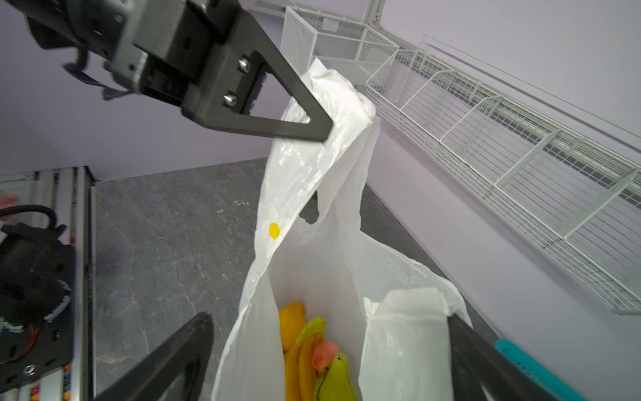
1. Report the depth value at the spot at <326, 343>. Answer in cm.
about 36.1 cm
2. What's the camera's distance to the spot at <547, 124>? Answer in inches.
about 16.2 in
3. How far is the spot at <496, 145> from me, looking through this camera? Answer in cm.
about 49.5 cm
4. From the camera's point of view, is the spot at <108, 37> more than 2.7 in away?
yes
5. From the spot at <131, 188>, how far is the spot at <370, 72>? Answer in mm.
about 646 mm
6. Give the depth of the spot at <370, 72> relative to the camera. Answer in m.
about 0.600 m
